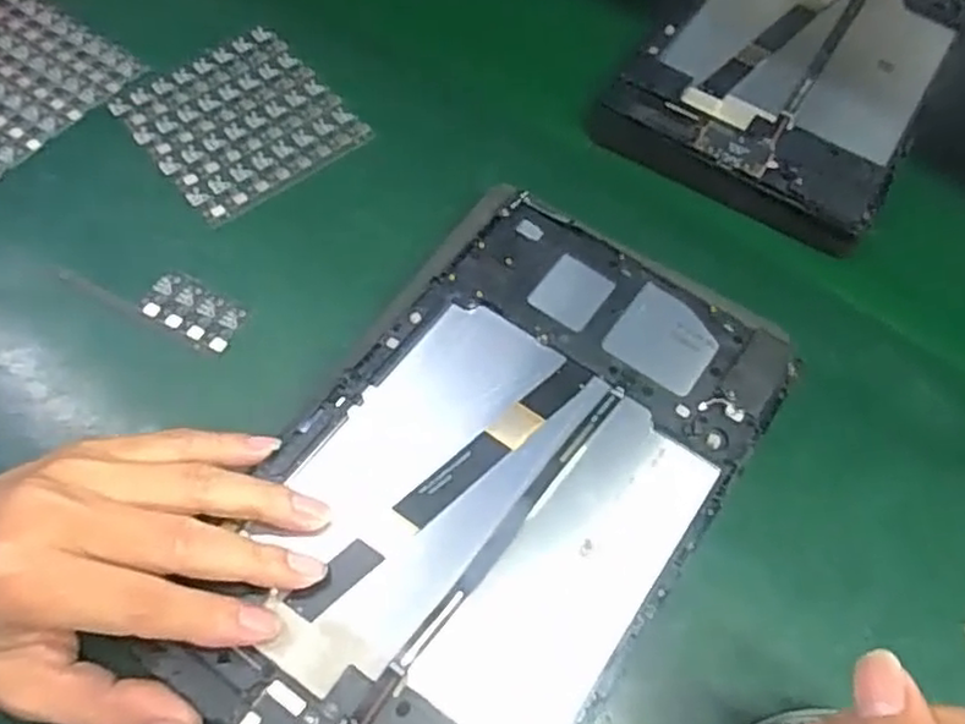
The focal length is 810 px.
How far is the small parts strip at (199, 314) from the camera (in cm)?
36.2
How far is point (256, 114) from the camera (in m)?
0.41
